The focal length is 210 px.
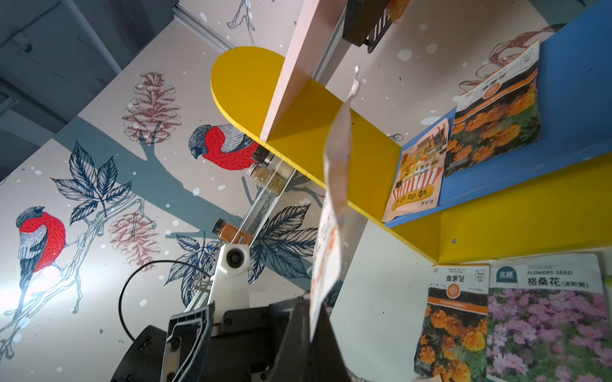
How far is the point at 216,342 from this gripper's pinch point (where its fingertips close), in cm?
16.6

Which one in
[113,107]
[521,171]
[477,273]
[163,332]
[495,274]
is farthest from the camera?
[113,107]

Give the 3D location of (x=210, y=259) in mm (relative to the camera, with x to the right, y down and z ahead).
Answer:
(-297, 203, 661)

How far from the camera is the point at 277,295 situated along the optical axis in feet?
2.276

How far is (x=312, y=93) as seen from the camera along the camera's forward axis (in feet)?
1.449

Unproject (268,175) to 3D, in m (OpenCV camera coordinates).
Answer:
(-0.115, -0.037, 0.642)

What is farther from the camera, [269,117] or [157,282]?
[157,282]

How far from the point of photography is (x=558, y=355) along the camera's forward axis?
225 millimetres

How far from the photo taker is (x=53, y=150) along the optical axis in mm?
595

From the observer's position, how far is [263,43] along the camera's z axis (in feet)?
2.340

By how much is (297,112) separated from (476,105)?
0.291 metres

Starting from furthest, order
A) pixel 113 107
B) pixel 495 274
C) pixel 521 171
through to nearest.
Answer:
pixel 113 107, pixel 495 274, pixel 521 171

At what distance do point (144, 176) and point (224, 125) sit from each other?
287mm

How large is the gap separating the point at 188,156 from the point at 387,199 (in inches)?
24.55

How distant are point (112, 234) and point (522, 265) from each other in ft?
2.934

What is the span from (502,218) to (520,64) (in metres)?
0.214

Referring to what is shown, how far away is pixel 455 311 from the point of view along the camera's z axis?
345mm

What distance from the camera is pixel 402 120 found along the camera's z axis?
27.57 inches

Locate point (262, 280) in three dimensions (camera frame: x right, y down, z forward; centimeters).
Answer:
(-14.3, 27.6, 69.1)

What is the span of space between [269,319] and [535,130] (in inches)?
13.46

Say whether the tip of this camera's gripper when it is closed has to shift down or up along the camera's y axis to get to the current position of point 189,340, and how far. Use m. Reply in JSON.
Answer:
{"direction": "down", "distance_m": 0.069}

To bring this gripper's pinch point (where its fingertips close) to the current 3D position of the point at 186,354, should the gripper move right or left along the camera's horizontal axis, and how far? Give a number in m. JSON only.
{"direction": "left", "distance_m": 0.100}

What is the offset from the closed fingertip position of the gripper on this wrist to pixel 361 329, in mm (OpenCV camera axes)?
(130, 263, 417)

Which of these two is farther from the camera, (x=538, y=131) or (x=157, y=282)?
(x=157, y=282)

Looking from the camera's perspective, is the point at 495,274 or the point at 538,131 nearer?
the point at 538,131

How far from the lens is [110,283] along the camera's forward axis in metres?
0.576

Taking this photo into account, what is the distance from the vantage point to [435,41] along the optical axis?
0.493 m
